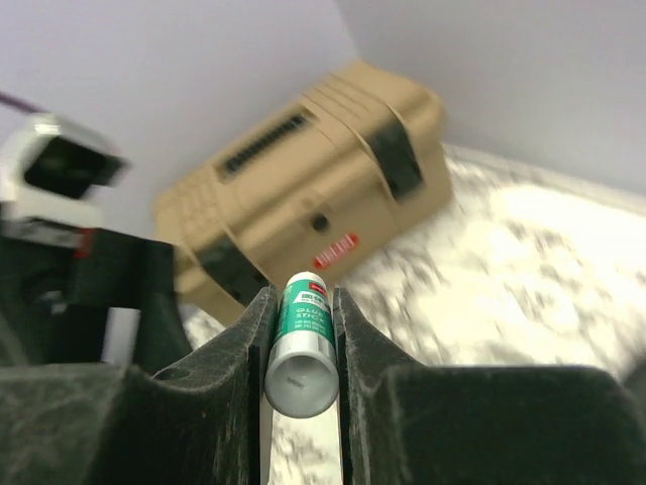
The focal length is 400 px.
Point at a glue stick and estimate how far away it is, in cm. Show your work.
Location: (301, 338)
Edge pixels: (273, 345), (335, 345)
Size in pixels = 335 - 273 = 62 px
Real size ≈ 1.7 cm
Depth = focal length × real size / size in pixels = 400 × 1.7 / 62 = 11.0 cm
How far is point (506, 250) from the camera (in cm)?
54.6
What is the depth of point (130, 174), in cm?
65.4
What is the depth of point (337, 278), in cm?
63.6
